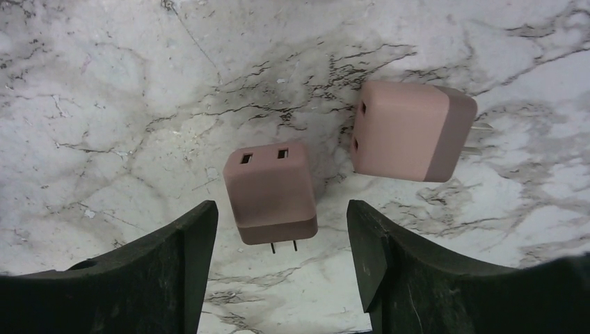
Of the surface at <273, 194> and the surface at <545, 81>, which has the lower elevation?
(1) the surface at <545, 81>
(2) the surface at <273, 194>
1
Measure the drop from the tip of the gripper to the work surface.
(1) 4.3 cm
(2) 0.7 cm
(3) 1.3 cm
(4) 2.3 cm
4
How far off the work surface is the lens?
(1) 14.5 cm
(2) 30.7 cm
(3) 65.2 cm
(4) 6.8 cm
1
